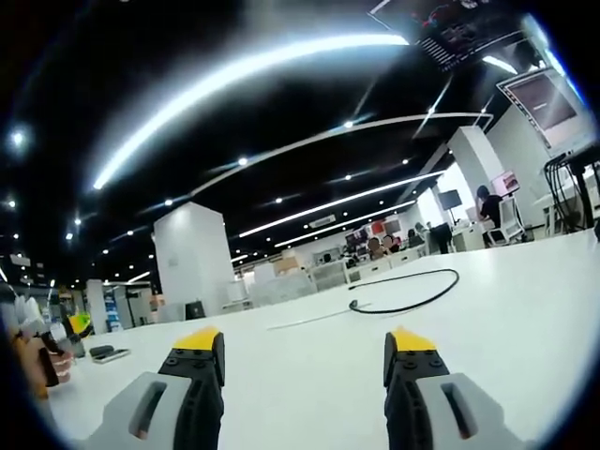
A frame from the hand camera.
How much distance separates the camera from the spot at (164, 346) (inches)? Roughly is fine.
~19 inches.

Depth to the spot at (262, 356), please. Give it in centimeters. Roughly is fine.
~31 centimeters.

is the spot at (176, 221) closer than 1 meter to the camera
No.

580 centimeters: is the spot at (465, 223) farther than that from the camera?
No.

